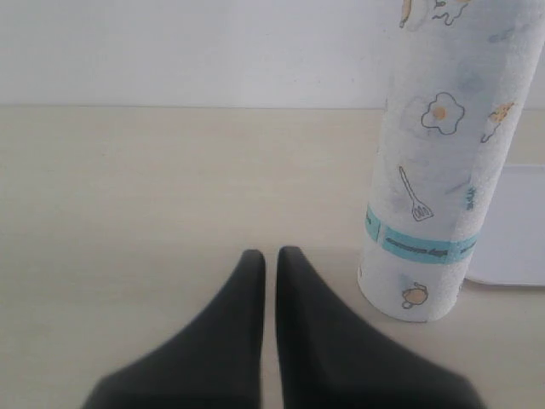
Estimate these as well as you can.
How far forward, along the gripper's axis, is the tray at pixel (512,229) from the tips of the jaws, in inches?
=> 10.9 in
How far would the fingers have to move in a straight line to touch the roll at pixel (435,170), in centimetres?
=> 17.8 cm
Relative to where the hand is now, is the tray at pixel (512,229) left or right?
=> right
